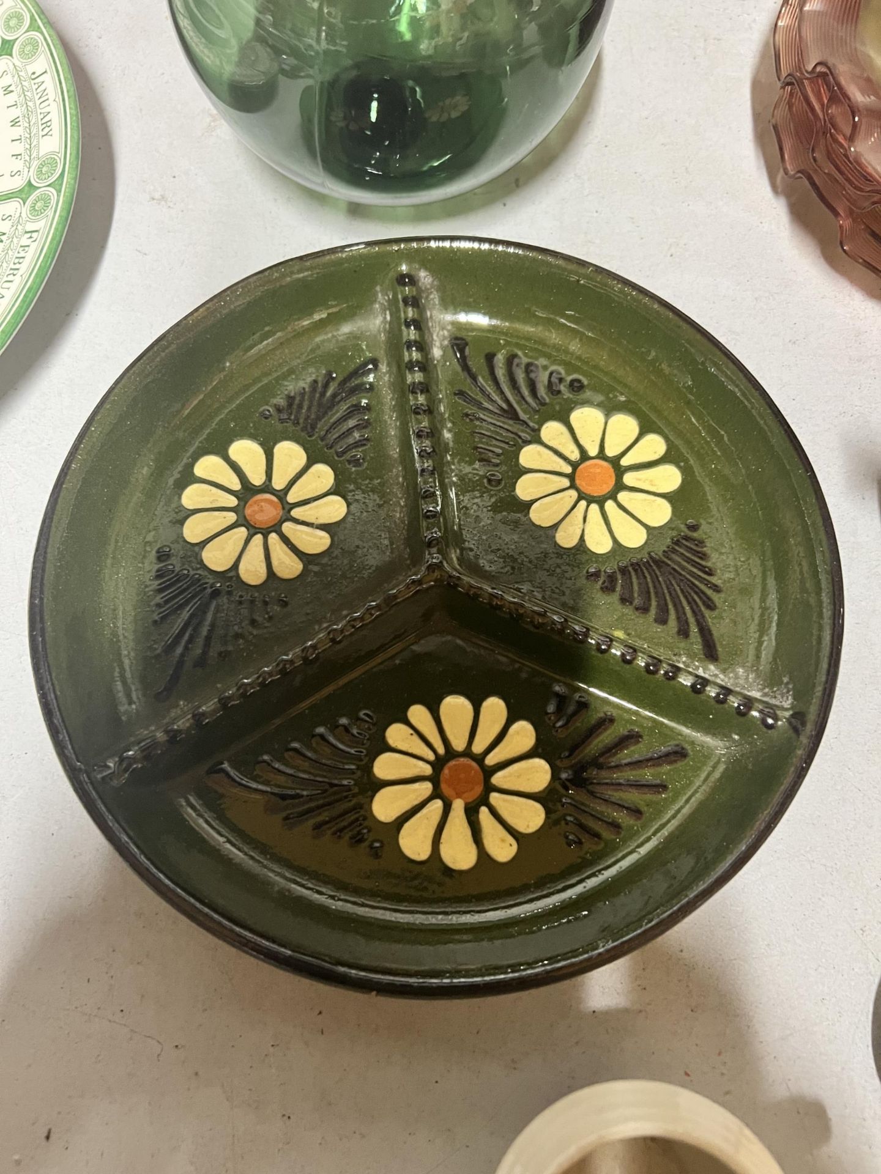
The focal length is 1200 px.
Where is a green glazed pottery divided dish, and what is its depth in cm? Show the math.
Position in the image: (437, 616)
Edge pixels: (32, 616), (837, 616)
Span in pixels = 837 - 32 = 805 px
True span ≈ 25.0 cm
Distance = focal length * true span / span in pixels = 1200 * 25.0 / 805 = 37.3 cm
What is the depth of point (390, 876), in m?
0.350
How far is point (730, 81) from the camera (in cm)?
43.8
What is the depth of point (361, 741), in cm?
37.0
